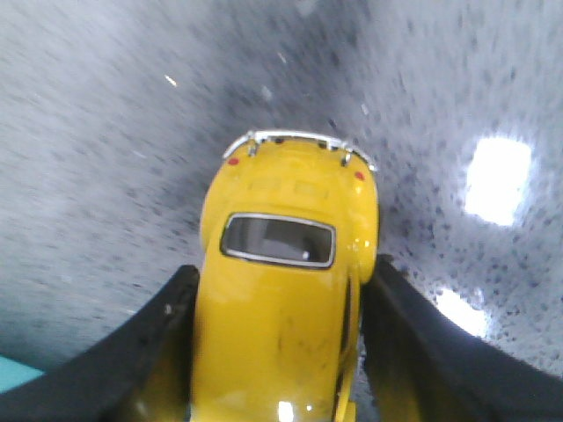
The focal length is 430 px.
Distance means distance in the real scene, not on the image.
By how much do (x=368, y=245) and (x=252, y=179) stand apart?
0.03 metres

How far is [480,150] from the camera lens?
131 millimetres

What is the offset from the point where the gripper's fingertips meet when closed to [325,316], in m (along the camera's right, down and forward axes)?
(0.010, -0.007, -0.023)

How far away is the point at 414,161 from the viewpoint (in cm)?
13.6

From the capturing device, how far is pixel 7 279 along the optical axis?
0.18 m

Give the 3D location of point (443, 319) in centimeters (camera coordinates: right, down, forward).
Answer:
(3.2, 2.5, 8.8)

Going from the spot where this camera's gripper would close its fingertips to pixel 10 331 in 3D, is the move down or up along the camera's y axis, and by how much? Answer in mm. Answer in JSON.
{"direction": "down", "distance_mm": 25}

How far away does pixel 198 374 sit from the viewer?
0.09 m

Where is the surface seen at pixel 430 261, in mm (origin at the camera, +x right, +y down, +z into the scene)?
(48, 22, 141)

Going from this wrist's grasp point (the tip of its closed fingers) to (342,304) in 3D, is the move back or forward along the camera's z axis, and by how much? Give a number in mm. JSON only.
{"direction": "back", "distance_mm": 20}

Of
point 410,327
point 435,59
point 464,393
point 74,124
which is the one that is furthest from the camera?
point 74,124

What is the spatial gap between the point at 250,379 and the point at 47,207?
0.12 metres

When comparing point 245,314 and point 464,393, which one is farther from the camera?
point 245,314

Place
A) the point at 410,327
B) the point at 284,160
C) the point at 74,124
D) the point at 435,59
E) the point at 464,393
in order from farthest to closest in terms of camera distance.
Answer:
the point at 74,124 → the point at 435,59 → the point at 284,160 → the point at 410,327 → the point at 464,393

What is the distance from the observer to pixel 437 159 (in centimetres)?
13.5

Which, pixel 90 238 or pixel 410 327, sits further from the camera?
pixel 90 238

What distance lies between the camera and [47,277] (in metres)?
0.18

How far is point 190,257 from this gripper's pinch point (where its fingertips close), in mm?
56

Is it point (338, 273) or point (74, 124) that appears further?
point (74, 124)

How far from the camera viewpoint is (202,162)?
15.3 cm

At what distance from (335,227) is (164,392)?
4.8cm

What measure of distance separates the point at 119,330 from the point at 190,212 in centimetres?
8.5

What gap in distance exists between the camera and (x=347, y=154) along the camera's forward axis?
0.370 feet

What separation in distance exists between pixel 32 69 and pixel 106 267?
79 millimetres

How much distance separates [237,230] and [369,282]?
0.04 metres

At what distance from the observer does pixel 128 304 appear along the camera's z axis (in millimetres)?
170

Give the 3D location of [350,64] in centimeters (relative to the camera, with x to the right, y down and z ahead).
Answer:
(2.1, -4.0, 13.6)
